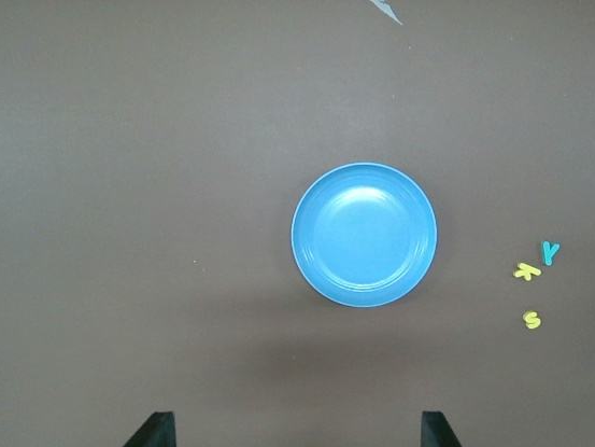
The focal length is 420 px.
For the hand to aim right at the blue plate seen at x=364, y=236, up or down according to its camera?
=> Up
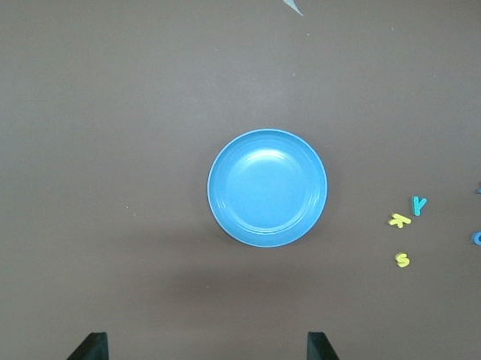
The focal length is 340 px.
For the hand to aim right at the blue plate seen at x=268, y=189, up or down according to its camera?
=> Up
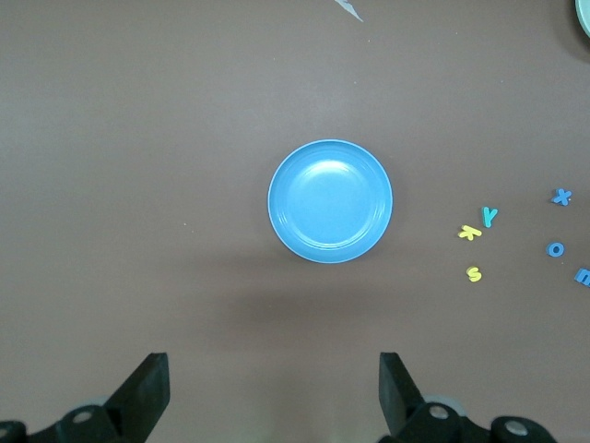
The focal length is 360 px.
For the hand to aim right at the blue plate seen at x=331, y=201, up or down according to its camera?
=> Up
